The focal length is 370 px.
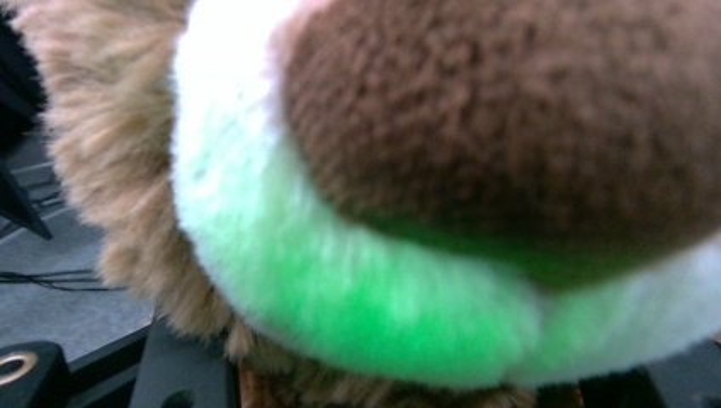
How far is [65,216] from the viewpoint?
1.597 meters

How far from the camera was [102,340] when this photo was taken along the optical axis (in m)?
1.108

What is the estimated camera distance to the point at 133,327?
1.147 meters

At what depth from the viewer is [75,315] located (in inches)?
46.56

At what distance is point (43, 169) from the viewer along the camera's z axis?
1.824 meters

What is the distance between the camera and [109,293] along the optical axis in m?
1.254

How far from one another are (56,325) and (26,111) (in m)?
1.225

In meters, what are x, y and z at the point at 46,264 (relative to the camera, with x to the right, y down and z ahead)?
(-1.173, 0.225, 1.370)

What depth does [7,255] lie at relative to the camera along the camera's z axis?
4.610 ft

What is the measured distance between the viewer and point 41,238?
148.6cm

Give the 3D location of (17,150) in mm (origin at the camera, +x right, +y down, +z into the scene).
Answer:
(-1641, -258, 1756)

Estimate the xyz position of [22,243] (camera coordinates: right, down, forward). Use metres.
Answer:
(-1.347, 0.158, 1.462)

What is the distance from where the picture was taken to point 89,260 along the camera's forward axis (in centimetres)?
137.8
